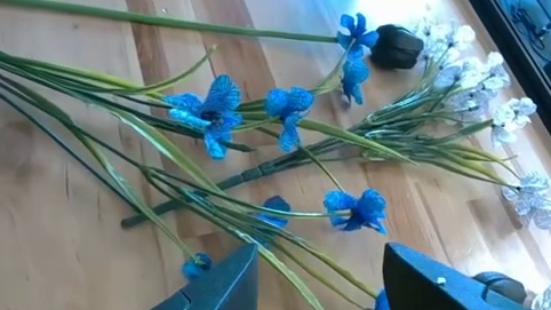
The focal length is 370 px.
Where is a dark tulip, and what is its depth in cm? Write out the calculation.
Position in the image: (397, 49)
Opposite edges: (391, 68), (403, 28)
Apparent span = sqrt((403 - 391)^2 + (68 - 28)^2) = 42 px
True span ≈ 3.3 cm
Depth = focal length * true span / apparent span = 370 * 3.3 / 42 = 29.1 cm
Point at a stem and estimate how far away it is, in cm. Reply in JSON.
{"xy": [54, 7], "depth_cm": 21.2}
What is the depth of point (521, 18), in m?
3.027
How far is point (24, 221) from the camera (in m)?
0.163
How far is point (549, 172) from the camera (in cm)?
37.1
